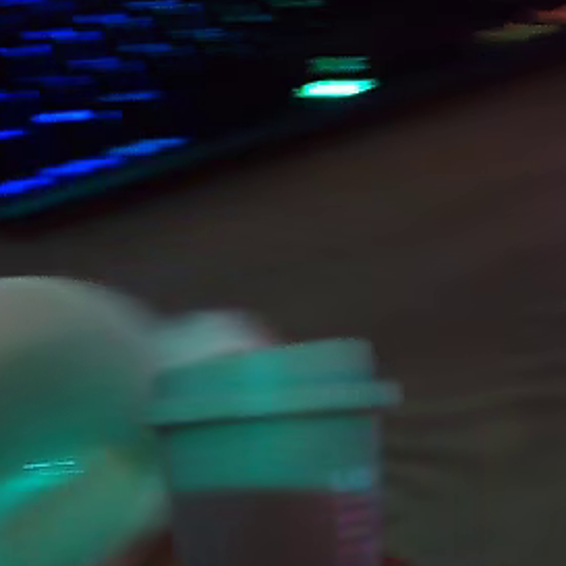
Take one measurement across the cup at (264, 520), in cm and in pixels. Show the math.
Real size ≈ 2.6 cm
Endpoints: (174, 533), (379, 504)
Size in the image = √((379 − 174)² + (533 − 504)²) = 207 px
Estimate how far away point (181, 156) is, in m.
0.322
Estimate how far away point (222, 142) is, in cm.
32.4
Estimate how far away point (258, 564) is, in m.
0.109
